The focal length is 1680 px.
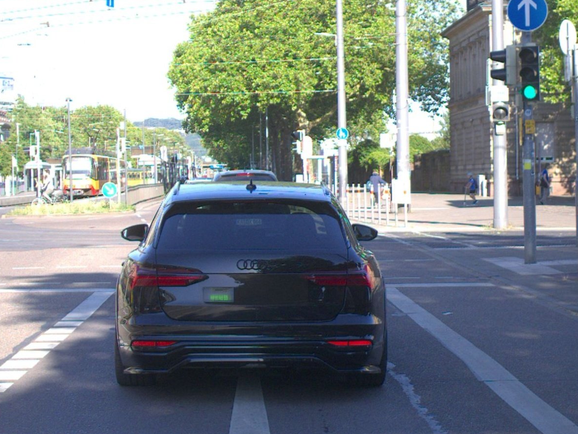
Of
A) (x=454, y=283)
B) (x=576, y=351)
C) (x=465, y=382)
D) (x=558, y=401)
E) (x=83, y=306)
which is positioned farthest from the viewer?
(x=454, y=283)

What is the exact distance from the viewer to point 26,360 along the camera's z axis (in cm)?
1351

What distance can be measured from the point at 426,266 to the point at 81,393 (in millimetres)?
14471

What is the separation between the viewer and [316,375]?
10.5 m

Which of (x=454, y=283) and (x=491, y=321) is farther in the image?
(x=454, y=283)

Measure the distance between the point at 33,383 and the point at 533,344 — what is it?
15.4 ft

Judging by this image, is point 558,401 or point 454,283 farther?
point 454,283

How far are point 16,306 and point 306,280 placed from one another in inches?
354

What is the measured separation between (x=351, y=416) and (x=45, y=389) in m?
2.37

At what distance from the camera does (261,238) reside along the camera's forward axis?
10705mm

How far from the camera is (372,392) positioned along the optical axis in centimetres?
1113

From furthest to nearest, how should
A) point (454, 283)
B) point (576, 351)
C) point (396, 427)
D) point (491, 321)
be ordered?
1. point (454, 283)
2. point (491, 321)
3. point (576, 351)
4. point (396, 427)

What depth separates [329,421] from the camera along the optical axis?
10290 mm

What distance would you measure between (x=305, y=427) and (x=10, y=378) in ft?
9.92

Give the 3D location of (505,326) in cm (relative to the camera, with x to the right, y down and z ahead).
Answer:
(207, 104, 1612)

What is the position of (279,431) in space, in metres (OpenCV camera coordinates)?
(-0.06, 1.28, 10.08)

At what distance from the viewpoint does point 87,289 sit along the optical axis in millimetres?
21528

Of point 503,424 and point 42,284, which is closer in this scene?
point 503,424

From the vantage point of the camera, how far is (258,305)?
34.5ft

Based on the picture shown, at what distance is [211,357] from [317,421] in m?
0.78

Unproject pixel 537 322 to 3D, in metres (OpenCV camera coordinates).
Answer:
(2.45, 1.03, 16.62)

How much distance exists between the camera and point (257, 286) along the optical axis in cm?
1049

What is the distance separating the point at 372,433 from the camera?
392 inches
